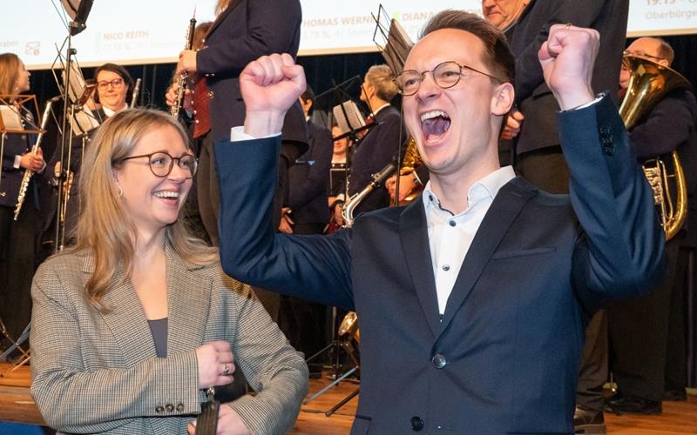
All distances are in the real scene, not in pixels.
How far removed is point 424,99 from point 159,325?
1103 mm

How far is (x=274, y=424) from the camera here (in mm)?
2416

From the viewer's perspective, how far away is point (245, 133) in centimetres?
178

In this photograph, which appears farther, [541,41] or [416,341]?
[541,41]

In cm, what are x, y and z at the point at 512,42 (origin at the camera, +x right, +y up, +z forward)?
(58, 62, 339)

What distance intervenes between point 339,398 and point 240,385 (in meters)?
1.81

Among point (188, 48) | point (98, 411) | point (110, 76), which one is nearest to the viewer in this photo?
point (98, 411)

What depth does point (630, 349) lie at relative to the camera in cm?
447

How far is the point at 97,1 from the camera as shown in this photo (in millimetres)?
7570

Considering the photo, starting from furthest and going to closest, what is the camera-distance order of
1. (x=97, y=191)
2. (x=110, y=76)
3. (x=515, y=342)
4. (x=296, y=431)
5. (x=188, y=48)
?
1. (x=110, y=76)
2. (x=188, y=48)
3. (x=296, y=431)
4. (x=97, y=191)
5. (x=515, y=342)

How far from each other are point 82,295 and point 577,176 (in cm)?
147

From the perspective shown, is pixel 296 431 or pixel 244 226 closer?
pixel 244 226

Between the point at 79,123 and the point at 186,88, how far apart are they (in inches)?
58.3

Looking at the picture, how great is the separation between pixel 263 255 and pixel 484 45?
23.6 inches

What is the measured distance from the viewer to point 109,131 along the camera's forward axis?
2.83 metres

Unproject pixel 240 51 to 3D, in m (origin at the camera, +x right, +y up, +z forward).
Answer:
(-0.41, 0.64, 3.66)

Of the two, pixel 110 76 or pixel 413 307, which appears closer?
pixel 413 307

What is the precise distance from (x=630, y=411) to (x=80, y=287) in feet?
9.26

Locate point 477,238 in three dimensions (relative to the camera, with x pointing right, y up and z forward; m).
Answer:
(0.23, -0.04, 1.68)

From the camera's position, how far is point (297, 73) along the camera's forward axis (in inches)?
69.0

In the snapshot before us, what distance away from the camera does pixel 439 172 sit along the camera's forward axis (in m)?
1.82

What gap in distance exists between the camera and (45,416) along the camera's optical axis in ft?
7.91

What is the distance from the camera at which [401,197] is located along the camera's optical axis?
4.59 metres
